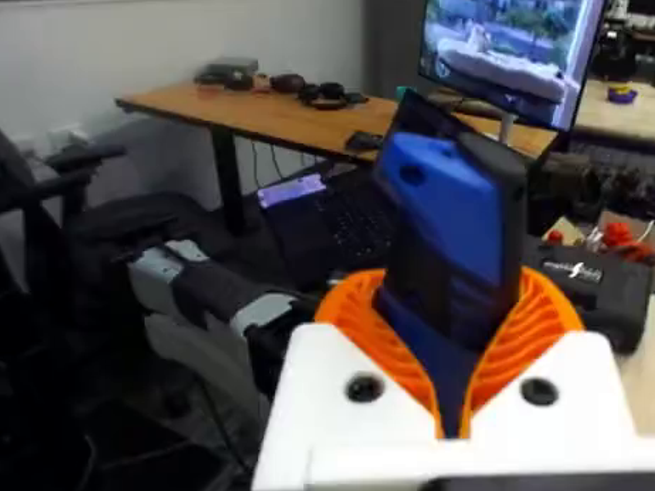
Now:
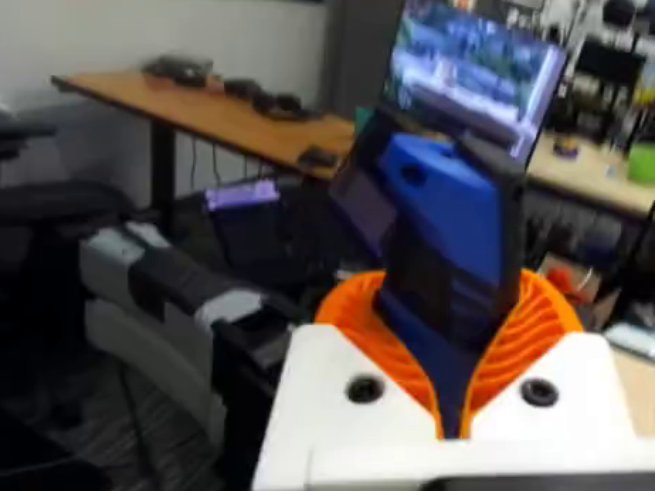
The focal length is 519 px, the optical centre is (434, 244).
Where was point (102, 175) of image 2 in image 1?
[175, 184]
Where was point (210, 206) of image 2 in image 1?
[263, 204]
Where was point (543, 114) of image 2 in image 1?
[584, 67]
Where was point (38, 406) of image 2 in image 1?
[150, 400]
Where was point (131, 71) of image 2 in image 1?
[185, 83]
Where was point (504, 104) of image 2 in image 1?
[542, 63]
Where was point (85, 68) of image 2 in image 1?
[145, 87]
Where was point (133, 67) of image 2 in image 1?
[187, 78]
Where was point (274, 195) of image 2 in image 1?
[321, 186]
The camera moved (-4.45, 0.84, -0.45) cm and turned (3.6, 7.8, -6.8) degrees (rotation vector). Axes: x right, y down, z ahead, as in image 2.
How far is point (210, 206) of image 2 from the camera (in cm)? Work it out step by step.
In image 1: (263, 204)
Lens distortion: small
Without the rotation = (263, 204) rotated by (-3.6, -7.8, 6.8) degrees = (186, 210)
Shift in x = 186 - 210 = -24 px
Pixels from centre = 186 - 434 = -248 px
Depth = (focal length * move right - pixels from centre * move ahead) / shift = (519 * (-4.45) - (-248) * (-0.45)) / (-24) = (-2309.55 - 111.6) / (-24) = -2421.15 / (-24) = 100.9 cm
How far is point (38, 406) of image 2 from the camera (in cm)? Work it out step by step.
In image 1: (150, 400)
Lens distortion: small
Without the rotation = (150, 400) rotated by (-3.6, -7.8, 6.8) degrees = (22, 409)
Shift in x = 22 - 38 = -16 px
Pixels from centre = 22 - 434 = -412 px
Depth = (focal length * move right - pixels from centre * move ahead) / shift = (519 * (-4.45) - (-412) * (-0.45)) / (-16) = (-2309.55 - 185.4) / (-16) = -2494.95 / (-16) = 155.9 cm
